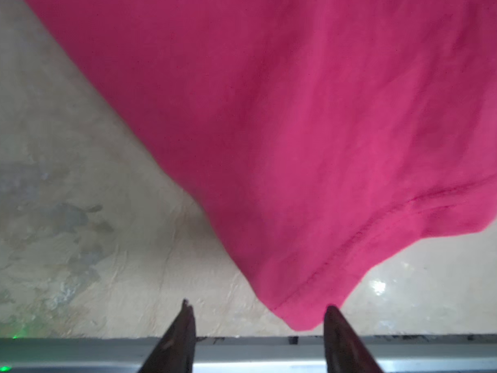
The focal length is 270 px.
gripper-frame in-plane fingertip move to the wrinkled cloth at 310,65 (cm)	2.1 to the right / 7.2 up
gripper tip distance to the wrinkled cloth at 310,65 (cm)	8.9
